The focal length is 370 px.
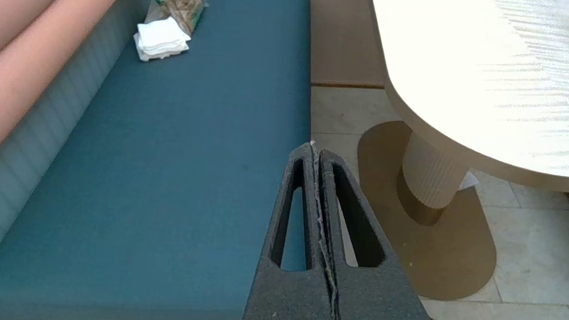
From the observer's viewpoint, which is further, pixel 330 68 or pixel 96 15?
pixel 330 68

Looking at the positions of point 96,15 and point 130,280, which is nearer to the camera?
point 130,280

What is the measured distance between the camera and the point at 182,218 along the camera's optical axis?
1.988 ft

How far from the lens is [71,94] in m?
0.760

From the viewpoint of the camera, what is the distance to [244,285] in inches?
20.93

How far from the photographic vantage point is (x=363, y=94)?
64.45 inches

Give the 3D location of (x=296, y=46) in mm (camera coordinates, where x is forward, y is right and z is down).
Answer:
(1005, 31, -301)

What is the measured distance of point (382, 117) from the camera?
1531 millimetres

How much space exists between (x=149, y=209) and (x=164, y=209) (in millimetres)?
26

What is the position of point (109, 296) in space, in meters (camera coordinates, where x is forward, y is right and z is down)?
(0.510, -0.245, 0.191)

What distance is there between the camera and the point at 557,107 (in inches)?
15.40

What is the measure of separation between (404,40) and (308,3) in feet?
2.796

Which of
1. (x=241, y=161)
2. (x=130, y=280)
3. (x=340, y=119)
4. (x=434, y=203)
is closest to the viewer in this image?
(x=130, y=280)

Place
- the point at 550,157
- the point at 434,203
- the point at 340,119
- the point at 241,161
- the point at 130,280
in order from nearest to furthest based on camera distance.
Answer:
the point at 550,157 → the point at 130,280 → the point at 241,161 → the point at 434,203 → the point at 340,119

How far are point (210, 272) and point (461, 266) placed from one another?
2.696 ft

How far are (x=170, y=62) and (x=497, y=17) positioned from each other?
0.712 meters

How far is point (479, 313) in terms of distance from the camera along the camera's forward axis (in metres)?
1.001

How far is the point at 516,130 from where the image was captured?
14.20 inches

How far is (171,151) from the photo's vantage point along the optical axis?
2.347ft

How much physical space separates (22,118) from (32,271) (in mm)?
234

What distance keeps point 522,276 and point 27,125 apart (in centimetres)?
128.5

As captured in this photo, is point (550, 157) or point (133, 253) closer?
point (550, 157)

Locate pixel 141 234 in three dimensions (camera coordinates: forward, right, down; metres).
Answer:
(0.583, -0.226, 0.118)
